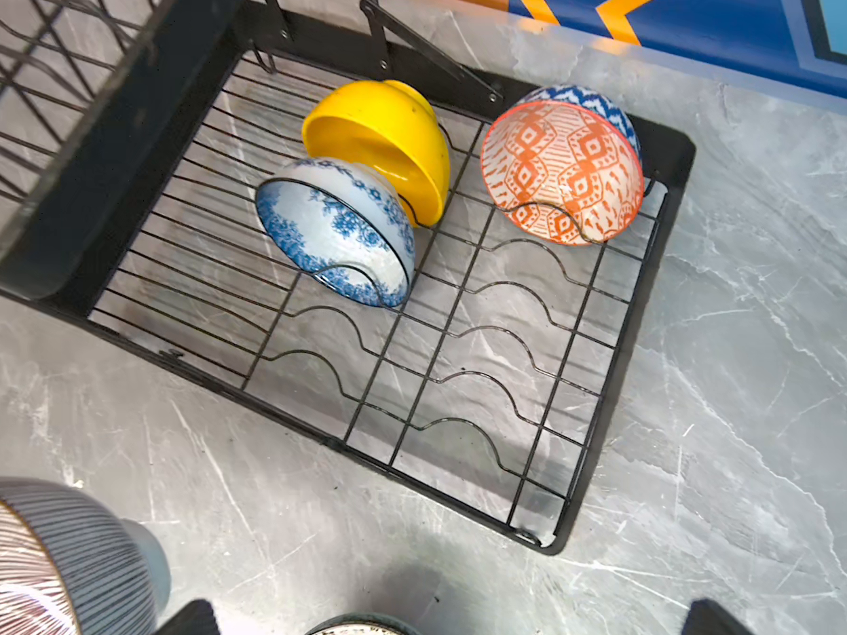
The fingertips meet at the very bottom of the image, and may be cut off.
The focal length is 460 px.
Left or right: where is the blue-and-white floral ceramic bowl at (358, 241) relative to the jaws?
Confirmed: left.
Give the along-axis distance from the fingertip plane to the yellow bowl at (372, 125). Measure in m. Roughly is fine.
That'd be 0.26 m.
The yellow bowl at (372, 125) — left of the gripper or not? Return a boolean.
True
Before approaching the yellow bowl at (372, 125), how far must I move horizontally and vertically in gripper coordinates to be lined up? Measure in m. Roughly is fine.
Move the gripper 0.05 m to the left and 0.08 m up.
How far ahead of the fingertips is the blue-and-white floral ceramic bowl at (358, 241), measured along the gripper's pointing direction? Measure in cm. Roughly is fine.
Something like 31 cm.
